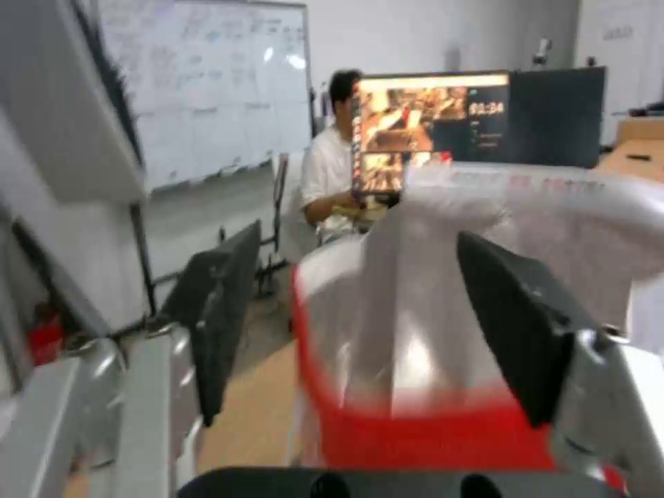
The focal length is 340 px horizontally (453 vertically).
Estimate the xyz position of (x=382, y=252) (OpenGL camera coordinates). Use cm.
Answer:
(6.9, -0.2, -45.2)

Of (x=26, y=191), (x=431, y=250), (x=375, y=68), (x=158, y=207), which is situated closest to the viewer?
(x=431, y=250)

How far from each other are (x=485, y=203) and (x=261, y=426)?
452 millimetres

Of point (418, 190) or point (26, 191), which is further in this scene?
point (26, 191)

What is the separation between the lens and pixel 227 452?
54.6cm

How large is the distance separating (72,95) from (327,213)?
117.7 centimetres

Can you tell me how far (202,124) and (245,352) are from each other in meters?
1.388

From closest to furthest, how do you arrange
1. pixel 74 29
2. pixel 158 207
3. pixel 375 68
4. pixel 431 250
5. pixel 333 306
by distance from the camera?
pixel 333 306 → pixel 431 250 → pixel 74 29 → pixel 158 207 → pixel 375 68

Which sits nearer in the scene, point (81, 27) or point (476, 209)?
point (476, 209)

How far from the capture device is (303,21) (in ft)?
10.297

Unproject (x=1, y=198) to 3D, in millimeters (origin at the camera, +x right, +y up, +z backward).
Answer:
(-2026, 233, -2037)

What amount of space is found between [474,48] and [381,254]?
5.401 metres

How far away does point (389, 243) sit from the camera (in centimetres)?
46.0

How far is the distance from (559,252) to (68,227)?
283.1cm

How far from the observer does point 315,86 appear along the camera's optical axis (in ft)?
11.015

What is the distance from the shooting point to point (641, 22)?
3951 mm

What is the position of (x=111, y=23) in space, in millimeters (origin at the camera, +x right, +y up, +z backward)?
(-1426, 1095, -2145)

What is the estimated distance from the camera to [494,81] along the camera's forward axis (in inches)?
55.21

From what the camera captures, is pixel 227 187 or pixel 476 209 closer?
pixel 476 209

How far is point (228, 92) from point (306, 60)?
2.839ft

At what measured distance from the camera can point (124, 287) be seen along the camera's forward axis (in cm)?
258.2

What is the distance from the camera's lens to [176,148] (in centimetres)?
255.0

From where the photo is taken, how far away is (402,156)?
1413 mm
